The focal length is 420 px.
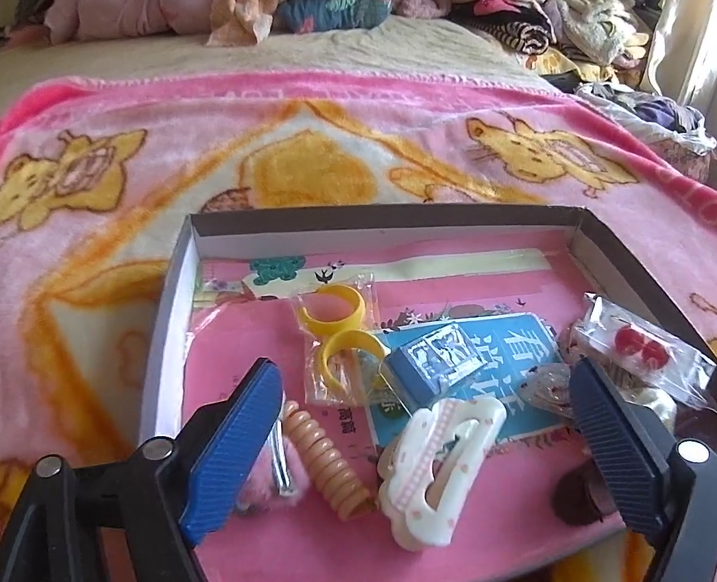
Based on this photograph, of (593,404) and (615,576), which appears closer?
(593,404)

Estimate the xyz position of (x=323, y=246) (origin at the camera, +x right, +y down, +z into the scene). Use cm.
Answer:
(-2.4, -3.0, 28.6)

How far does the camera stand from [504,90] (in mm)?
631

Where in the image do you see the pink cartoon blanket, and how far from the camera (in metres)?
(354,148), 0.418 metres

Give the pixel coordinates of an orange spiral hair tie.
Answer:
(323, 461)

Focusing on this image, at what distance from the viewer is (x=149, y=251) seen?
0.928 feet

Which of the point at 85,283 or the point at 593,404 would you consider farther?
the point at 85,283

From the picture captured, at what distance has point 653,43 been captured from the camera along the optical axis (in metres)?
1.181

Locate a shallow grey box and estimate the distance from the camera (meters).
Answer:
(167,311), 0.203 meters

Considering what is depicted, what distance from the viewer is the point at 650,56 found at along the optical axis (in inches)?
47.85

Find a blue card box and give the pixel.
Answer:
[432, 358]

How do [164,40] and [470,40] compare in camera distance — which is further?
[470,40]

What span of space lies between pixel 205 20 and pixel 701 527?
1190 mm

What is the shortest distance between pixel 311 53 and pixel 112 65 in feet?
1.497

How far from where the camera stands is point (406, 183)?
382 mm

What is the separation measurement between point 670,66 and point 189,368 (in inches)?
76.21

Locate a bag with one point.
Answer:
(635, 346)

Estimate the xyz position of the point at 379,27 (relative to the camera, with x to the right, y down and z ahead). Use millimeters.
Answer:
(37, -764, 1058)

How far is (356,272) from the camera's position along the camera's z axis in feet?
0.912

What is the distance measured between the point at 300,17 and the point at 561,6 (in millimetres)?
1079

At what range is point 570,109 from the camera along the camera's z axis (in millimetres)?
583

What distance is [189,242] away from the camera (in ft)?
0.821
